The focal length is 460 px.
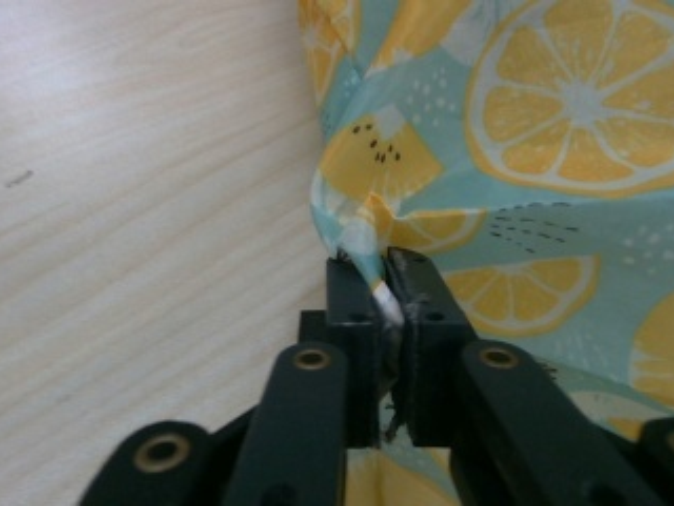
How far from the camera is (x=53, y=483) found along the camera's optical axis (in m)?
0.11

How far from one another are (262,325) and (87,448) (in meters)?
0.05

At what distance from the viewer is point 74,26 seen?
18.5 centimetres

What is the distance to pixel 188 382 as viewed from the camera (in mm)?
125

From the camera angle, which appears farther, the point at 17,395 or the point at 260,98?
the point at 260,98

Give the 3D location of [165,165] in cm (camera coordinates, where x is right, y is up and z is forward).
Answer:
(-5.9, 3.0, 15.8)

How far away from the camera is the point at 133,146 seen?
0.526ft

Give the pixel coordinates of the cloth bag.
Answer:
(567, 159)

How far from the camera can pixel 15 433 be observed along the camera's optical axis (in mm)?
114

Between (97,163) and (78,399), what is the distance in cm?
7.9

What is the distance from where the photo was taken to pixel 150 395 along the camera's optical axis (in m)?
0.12

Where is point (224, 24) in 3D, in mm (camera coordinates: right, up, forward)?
(-49, 99, 197)

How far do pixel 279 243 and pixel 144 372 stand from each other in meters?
0.06

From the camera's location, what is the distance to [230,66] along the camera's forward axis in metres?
0.19

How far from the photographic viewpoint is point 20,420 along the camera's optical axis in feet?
0.38

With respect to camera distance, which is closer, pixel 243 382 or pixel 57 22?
pixel 243 382

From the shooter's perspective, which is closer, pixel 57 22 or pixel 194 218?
pixel 194 218
